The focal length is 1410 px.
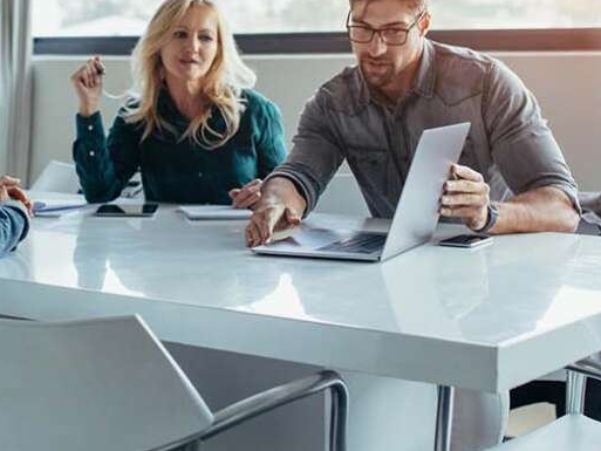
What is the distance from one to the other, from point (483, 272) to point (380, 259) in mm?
167

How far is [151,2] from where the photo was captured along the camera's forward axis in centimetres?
534

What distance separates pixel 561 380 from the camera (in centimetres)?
292

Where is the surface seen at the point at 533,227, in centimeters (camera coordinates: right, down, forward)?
(43, 0, 268)

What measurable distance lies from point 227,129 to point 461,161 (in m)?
0.83

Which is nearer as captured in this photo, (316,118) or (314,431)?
(314,431)

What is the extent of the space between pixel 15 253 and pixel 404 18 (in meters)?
1.02

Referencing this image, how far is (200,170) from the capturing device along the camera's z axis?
3.64 metres

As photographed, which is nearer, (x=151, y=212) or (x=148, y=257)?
(x=148, y=257)

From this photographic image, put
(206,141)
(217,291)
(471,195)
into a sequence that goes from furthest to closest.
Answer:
(206,141) → (471,195) → (217,291)

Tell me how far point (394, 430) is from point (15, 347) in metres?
0.79

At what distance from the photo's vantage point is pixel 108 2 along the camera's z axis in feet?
17.8

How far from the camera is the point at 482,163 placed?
2.99 metres

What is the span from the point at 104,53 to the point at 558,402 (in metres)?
2.84

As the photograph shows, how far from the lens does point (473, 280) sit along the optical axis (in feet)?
6.94

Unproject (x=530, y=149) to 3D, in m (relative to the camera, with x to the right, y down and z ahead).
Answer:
(0.45, -0.15, 2.87)

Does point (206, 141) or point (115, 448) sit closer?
point (115, 448)

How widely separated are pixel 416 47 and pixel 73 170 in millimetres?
1174

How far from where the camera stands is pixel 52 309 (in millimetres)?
2045

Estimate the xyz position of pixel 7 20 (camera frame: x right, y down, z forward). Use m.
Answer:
(-1.12, -0.79, 5.31)

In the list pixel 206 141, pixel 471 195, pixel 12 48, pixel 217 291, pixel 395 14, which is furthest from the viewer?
pixel 12 48

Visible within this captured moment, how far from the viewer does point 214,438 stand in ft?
7.53

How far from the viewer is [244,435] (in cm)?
226
